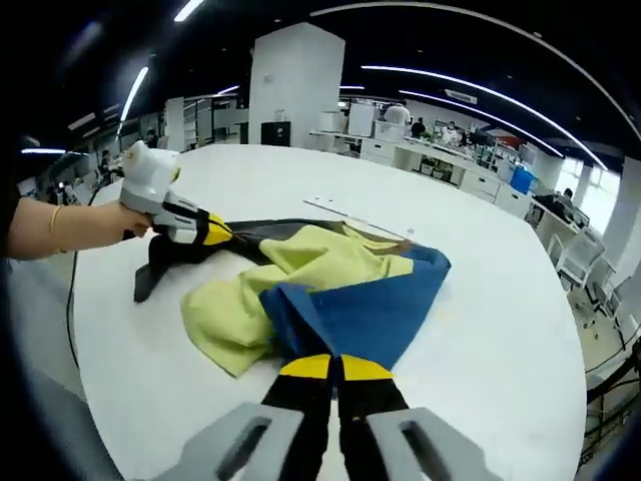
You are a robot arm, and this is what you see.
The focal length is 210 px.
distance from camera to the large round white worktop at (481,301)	10.5 in
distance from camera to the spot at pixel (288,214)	16.7 in
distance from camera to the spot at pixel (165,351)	6.4 in
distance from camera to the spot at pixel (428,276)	9.6 in
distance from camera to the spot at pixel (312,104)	93.9 in
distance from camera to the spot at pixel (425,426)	1.8 in
